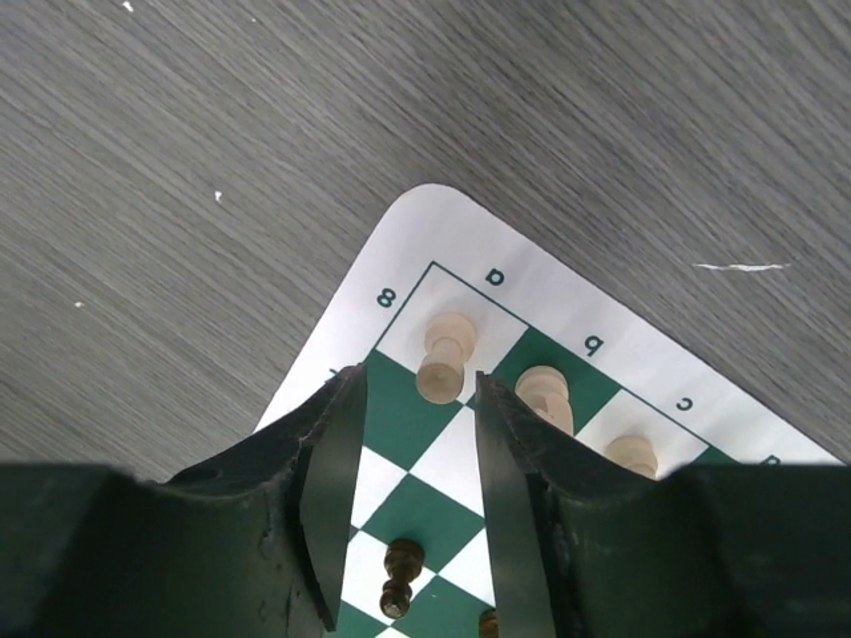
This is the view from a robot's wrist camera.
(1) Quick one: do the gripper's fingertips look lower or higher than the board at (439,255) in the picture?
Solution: In the picture, the gripper's fingertips appear lower than the board at (439,255).
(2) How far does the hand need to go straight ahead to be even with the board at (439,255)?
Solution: I'd say 3.5 centimeters.
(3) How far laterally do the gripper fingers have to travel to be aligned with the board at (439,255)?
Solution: Best guess: 0.6 centimeters to the right.
